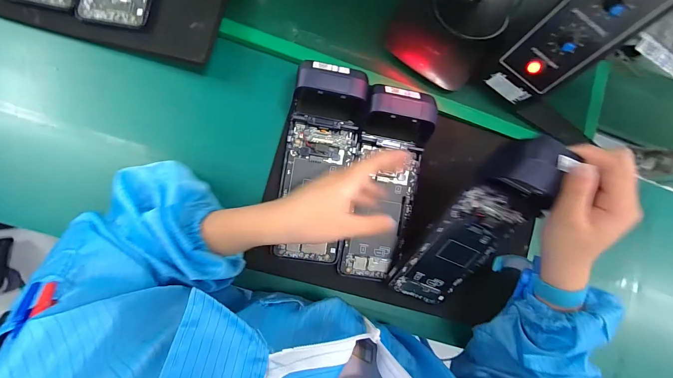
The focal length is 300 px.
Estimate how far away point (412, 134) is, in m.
0.344
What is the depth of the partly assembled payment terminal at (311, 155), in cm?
34.2
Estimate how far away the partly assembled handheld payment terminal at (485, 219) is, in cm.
30.7
